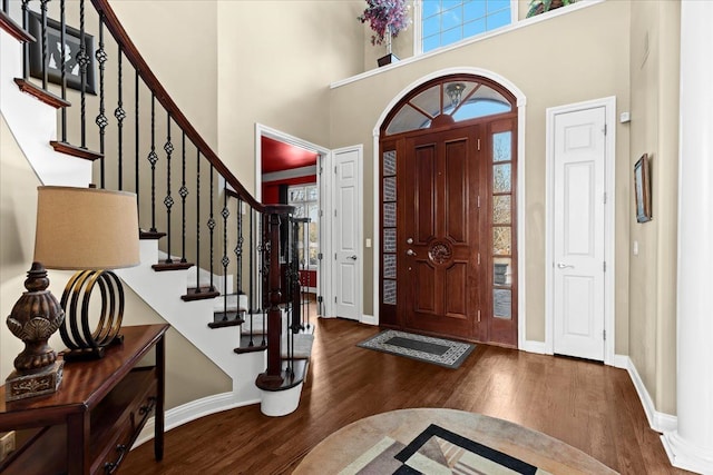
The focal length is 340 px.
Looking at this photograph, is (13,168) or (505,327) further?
(505,327)

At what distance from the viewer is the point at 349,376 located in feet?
9.41

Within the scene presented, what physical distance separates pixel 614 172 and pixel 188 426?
12.9ft

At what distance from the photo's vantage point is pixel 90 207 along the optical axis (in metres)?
1.13

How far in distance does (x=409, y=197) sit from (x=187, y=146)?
2489 mm

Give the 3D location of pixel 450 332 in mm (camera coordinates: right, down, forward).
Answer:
(1079, 1086, 3871)

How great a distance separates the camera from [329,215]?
15.5 ft

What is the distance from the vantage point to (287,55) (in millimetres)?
4094

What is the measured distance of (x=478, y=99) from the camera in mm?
3777

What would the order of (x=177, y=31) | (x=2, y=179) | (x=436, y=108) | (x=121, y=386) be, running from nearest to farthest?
(x=2, y=179)
(x=121, y=386)
(x=177, y=31)
(x=436, y=108)

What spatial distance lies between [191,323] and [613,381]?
3269 mm

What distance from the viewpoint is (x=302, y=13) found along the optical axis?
4.30 meters

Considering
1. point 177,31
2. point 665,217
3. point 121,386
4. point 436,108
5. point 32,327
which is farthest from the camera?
point 436,108

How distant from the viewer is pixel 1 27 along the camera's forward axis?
1.19 meters

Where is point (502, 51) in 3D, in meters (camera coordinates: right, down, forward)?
(1.57, -1.99, 3.62)

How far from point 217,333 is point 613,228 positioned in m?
3.42

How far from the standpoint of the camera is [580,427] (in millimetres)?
2105

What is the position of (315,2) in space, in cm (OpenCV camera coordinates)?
(-54, -314, 451)

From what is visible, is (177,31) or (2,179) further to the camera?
(177,31)

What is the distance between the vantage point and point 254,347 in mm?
2340

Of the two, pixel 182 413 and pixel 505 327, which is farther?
pixel 505 327

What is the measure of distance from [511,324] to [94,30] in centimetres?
456

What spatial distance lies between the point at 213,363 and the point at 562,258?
3.19m
